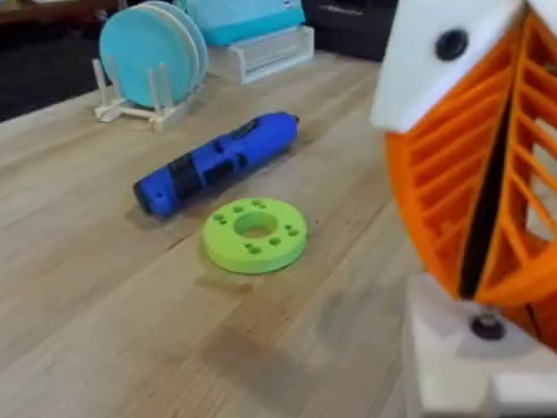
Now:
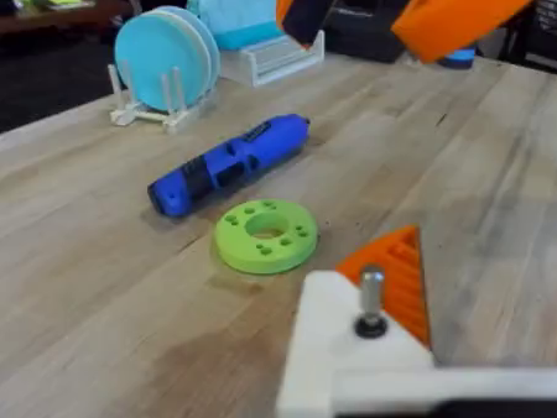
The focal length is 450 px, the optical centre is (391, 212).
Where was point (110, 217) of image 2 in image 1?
[95, 215]
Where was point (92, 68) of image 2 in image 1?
[76, 63]
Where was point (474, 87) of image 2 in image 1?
hidden
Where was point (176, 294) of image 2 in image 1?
[163, 294]
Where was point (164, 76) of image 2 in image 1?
[150, 72]
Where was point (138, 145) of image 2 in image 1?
[123, 142]
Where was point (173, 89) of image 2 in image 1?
[160, 85]
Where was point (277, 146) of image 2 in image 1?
[266, 144]
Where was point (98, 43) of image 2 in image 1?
[82, 38]
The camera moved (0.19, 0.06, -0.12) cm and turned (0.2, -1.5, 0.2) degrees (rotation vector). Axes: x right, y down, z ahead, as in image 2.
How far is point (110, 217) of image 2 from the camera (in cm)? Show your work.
Match in image 1: (95, 215)
Lens distortion: small
Without the rotation = (95, 215) rotated by (-0.2, 1.5, -0.2) degrees = (112, 218)
Disparity in x = 112 - 110 = 2 px, too small to triangulate
Estimated depth ~ 42.5 cm
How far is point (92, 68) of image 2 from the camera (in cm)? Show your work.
Match in image 1: (76, 63)
Lens distortion: small
Without the rotation = (76, 63) rotated by (-0.2, 1.5, -0.2) degrees = (93, 68)
Disparity in x = 93 - 92 = 1 px, too small to triangulate
Estimated depth ~ 278.7 cm
